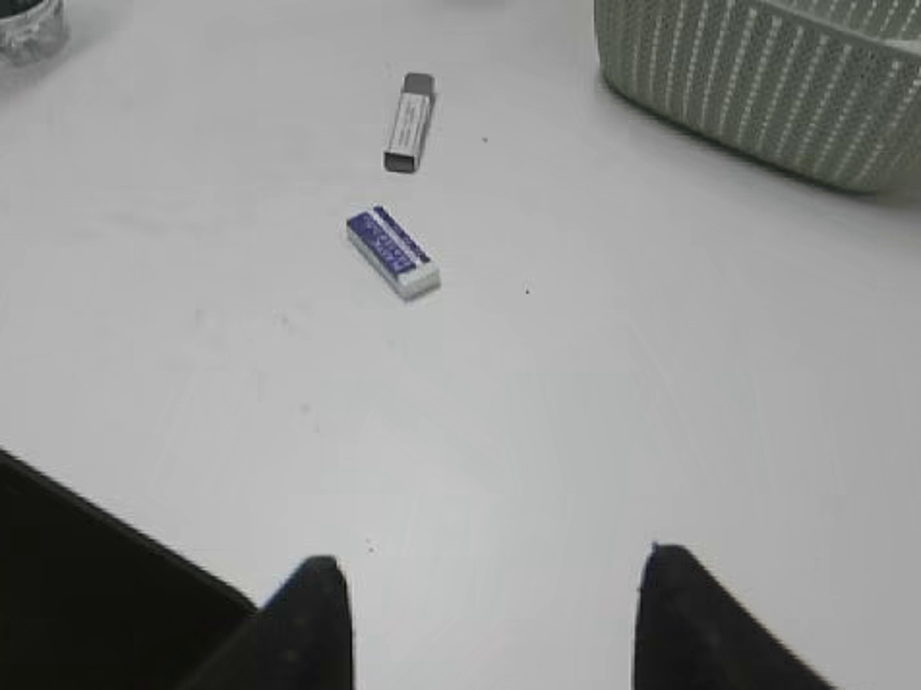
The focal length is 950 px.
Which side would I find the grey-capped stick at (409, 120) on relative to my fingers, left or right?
left
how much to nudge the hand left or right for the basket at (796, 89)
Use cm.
right: 14.3
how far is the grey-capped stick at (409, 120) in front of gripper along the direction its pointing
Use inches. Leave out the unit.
15.6
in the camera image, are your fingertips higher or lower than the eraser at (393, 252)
lower
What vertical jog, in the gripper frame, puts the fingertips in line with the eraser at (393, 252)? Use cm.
down: 3.0
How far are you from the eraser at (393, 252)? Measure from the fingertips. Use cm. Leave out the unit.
32.3
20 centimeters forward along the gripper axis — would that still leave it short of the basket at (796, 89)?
yes
